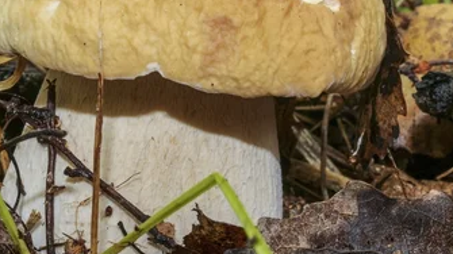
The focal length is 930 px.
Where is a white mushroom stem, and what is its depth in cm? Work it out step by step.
Location: (152, 157)
Edges: (6, 176), (276, 143)
Size in the image = sqrt((276 - 6)^2 + (176 - 143)^2) = 272 px
True size: about 7.2 cm
Depth = focal length * true size / size in the image = 930 * 7.2 / 272 = 24.6 cm
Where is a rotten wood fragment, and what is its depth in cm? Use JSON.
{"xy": [384, 80], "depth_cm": 27.0}
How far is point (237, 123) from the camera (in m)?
0.255
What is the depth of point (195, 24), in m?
0.217
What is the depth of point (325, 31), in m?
0.230
